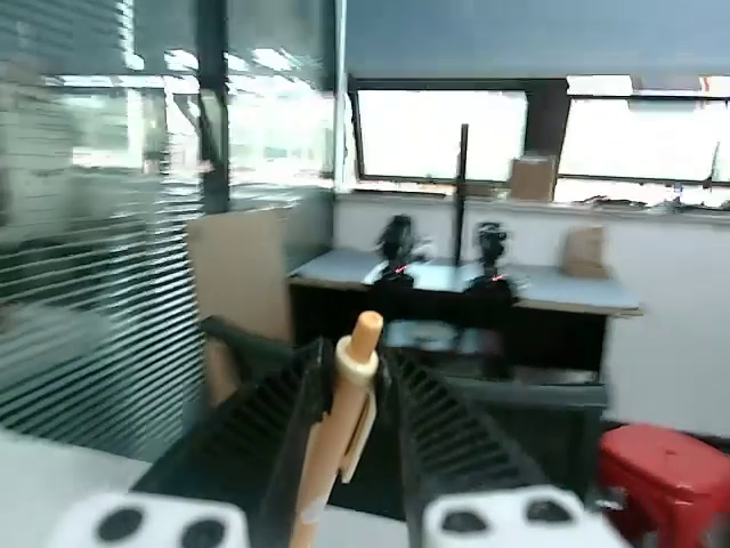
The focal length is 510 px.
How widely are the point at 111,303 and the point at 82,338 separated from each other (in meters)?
0.083

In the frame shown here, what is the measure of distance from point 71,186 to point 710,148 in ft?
6.978

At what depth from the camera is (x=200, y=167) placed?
3.859ft

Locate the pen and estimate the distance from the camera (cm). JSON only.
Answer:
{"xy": [343, 424], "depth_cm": 13.7}

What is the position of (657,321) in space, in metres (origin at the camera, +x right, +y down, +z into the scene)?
(1.101, 0.184, 2.015)

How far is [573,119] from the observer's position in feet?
6.615

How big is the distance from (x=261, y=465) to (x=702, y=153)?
7.635 ft

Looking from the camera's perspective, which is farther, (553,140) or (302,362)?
(553,140)

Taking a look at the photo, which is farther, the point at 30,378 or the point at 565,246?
the point at 565,246

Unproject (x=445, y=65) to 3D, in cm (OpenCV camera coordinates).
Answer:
(27.3, -81.2, 200.9)

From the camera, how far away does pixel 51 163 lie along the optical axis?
810 millimetres

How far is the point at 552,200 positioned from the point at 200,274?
4.847 ft

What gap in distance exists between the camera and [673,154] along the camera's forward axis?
1.990 meters

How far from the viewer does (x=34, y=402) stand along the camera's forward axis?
2.686 ft

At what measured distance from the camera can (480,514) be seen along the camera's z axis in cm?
7.5

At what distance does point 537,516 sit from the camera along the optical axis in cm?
7.6

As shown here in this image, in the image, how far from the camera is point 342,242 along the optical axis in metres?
2.221

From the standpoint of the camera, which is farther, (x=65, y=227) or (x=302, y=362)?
(x=65, y=227)
